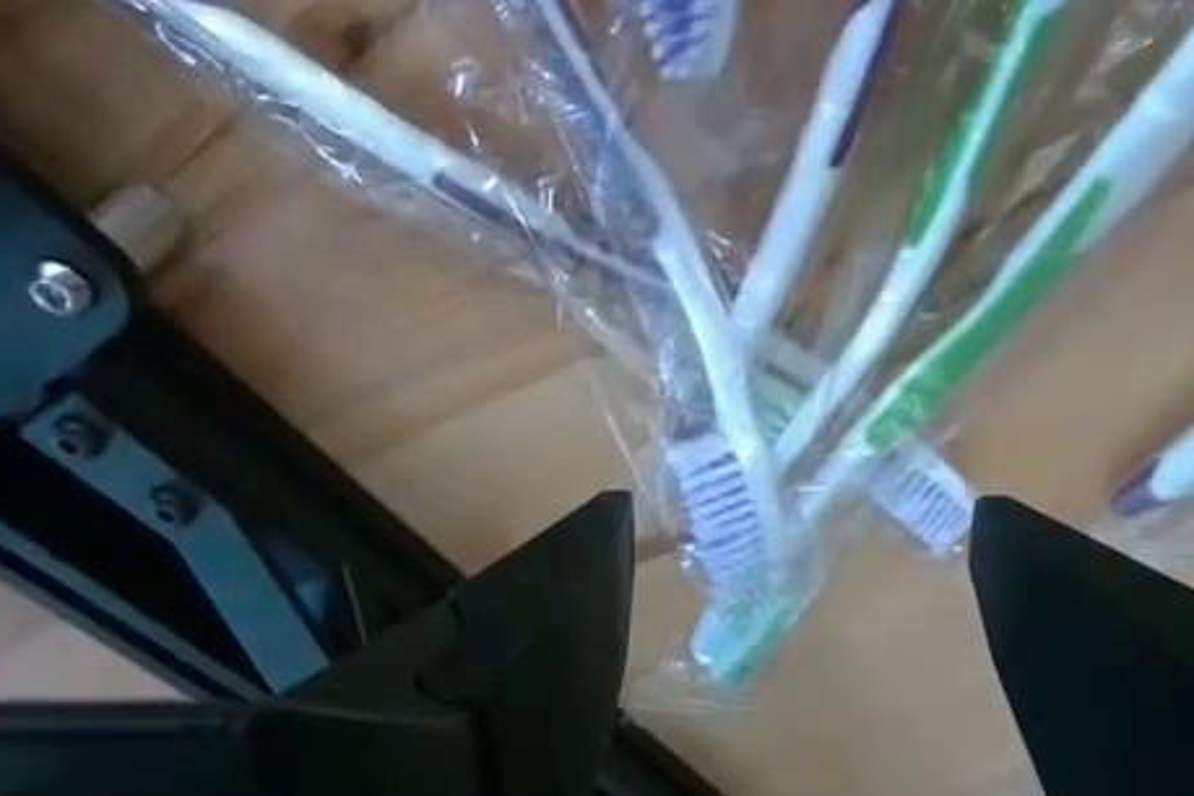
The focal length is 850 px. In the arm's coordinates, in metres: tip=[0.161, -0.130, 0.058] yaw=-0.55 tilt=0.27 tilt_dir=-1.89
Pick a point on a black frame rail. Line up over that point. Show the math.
Black frame rail: at (199, 555)
Going straight down, the gripper lands at: (764, 361)
Offset right in the picture ~ -0.108 m
Offset up in the picture ~ -0.039 m
Picture right, in the arm's axes = (cos(yaw), sin(yaw)) = (cos(-0.55), sin(-0.55)) = (0.853, -0.523)
Picture up, in the arm's axes = (-sin(yaw), cos(yaw)) = (0.523, 0.853)
Move = offset right * picture right + offset up * picture up = -0.108 * (0.853, -0.523) + (-0.039) * (0.523, 0.853) = (-0.113, 0.023) m
Target = tip + move = (0.161, -0.130) + (-0.113, 0.023) = (0.048, -0.107) m
Length of the move = sqrt((-0.113)**2 + 0.023**2) = 0.115 m
Lined up to begin with (within 0.02 m)? 0.115 >= 0.02, so no
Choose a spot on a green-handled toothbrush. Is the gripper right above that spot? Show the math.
Green-handled toothbrush: at (1008, 305)
Going straight down, the gripper lands at: (764, 361)
Offset right in the picture ~ 0.040 m
Offset up in the picture ~ 0.010 m
Picture right, in the arm's axes = (cos(yaw), sin(yaw)) = (cos(-0.55), sin(-0.55)) = (0.853, -0.523)
Picture up, in the arm's axes = (-sin(yaw), cos(yaw)) = (0.523, 0.853)
Move = offset right * picture right + offset up * picture up = 0.040 * (0.853, -0.523) + 0.010 * (0.523, 0.853) = (0.039, -0.012) m
Target = tip + move = (0.161, -0.130) + (0.039, -0.012) = (0.200, -0.142) m
Length of the move = sqrt(0.039**2 + (-0.012)**2) = 0.041 m
Lined up (within 0.02 m)? 0.041 >= 0.02, so no
